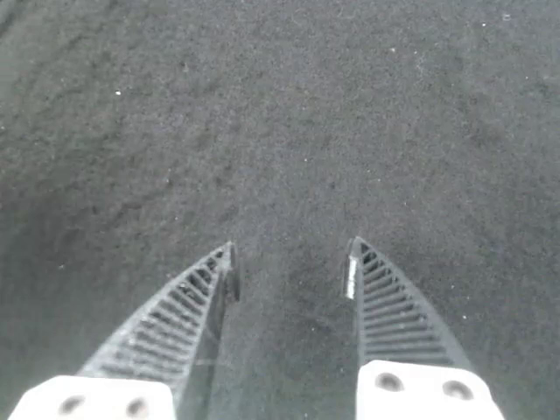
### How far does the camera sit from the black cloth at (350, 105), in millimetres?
178 millimetres

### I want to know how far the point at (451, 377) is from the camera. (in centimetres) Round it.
8 centimetres

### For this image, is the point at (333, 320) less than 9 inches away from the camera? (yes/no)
yes

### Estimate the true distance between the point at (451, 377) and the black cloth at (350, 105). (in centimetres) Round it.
13 centimetres

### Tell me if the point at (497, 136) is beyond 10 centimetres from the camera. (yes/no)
yes

